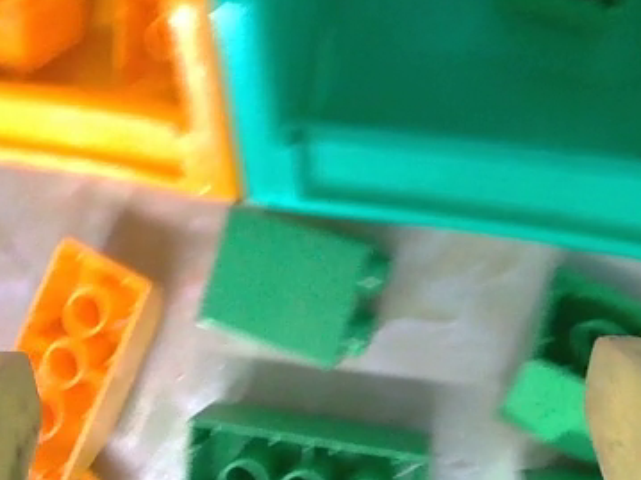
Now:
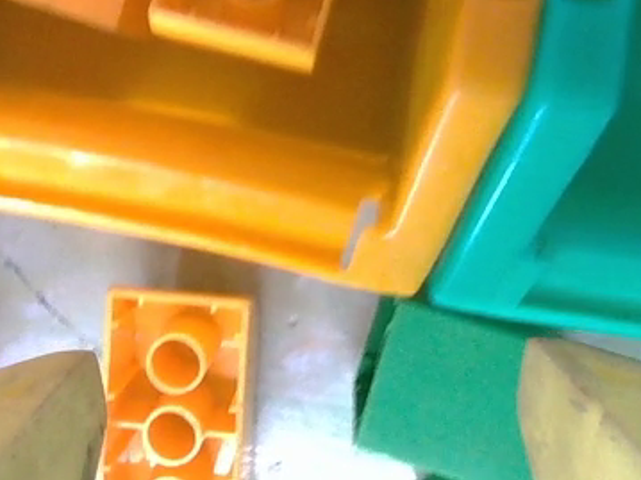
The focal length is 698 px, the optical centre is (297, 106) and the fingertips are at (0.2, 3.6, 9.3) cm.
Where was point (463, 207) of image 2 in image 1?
[221, 103]
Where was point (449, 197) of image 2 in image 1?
[210, 95]
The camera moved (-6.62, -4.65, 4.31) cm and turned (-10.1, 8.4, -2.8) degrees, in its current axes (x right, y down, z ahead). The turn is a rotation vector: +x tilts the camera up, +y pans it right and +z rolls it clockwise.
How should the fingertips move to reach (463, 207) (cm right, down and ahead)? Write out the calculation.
In image 1: (221, 103)
Lens distortion: small
With the camera's turn undone = (221, 103) rotated by (10.1, -8.4, 2.8) degrees = (116, -30)
Shift in x = 116 - 463 = -347 px
Pixels from centre = 116 - 297 = -181 px
Depth = (focal length · move right - pixels from centre · move ahead) / shift = (698 · (-6.62) - (-181) · 4.31) / (-347) = (-4620.76 - (-780.11)) / (-347) = -3840.65 / (-347) = 11.1 cm
Right of the camera = (x - centre x) · depth / focal length = (463 - 297) · 11.1 / 698 = 2.6 cm
Down from the camera = (y - centre y) · depth / focal length = (207 - 106) · 11.1 / 698 = 1.6 cm
Offset = (right, down, depth) - fingertips = (2.6, 1.6, 11.1) - (0.2, 3.6, 9.3) = (2.4, -2.0, 1.8) cm
Between the fingers? no
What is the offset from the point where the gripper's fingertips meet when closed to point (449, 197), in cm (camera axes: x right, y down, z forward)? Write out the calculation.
In image 1: (210, 95)
Lens distortion: small
With the camera's turn undone = (210, 95) rotated by (10.1, -8.4, 2.8) degrees = (104, -39)
Shift in x = 104 - 449 = -345 px
Pixels from centre = 104 - 297 = -193 px
Depth = (focal length · move right - pixels from centre · move ahead) / shift = (698 · (-6.62) - (-193) · 4.31) / (-345) = (-4620.76 - (-831.83)) / (-345) = -3788.93 / (-345) = 11.0 cm
Right of the camera = (x - centre x) · depth / focal length = (449 - 297) · 11.0 / 698 = 2.4 cm
Down from the camera = (y - centre y) · depth / focal length = (197 - 106) · 11.0 / 698 = 1.4 cm
Offset = (right, down, depth) - fingertips = (2.4, 1.4, 11.0) - (0.2, 3.6, 9.3) = (2.2, -2.2, 1.7) cm
Between the fingers? no
